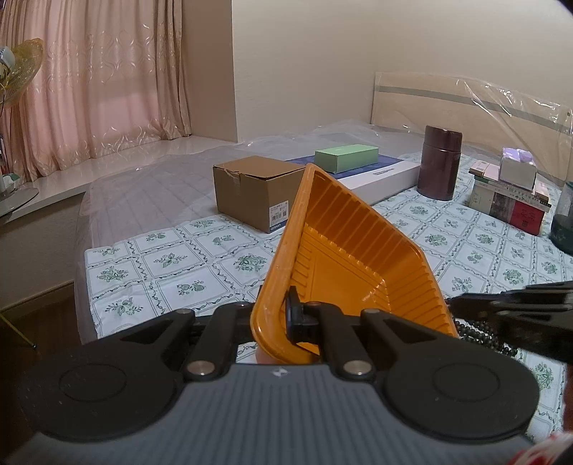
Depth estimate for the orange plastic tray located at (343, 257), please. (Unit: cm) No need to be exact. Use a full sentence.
The camera sees the orange plastic tray located at (343, 257) at a depth of 33 cm.
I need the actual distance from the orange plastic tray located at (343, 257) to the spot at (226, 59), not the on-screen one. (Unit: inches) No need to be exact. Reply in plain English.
Straight-line distance, the orange plastic tray located at (343, 257) to the spot at (226, 59): 50 in.
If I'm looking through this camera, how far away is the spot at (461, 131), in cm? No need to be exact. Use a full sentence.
The estimated depth of the spot at (461, 131) from the camera is 139 cm.
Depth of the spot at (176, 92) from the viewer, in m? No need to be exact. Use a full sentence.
The spot at (176, 92) sits 1.57 m from the camera.
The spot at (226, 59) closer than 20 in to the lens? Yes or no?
no
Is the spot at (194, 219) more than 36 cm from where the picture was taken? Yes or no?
yes
